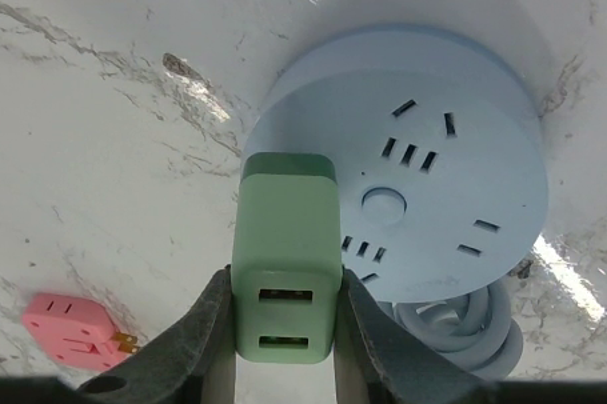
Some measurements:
Tell me how wide the green plug @ [287, 252] is.
Answer:
Around 2.6 cm, I'd say.
At what distance from the camera does the pink plug @ [74, 328] appear?
Answer:
Maybe 32.1 cm.
Okay, and how long is the green plug @ [287, 252]?
Answer:
close to 5.6 cm
Estimate how far from the lens the green plug @ [287, 252] is.
Answer:
Somewhere near 12.4 cm.
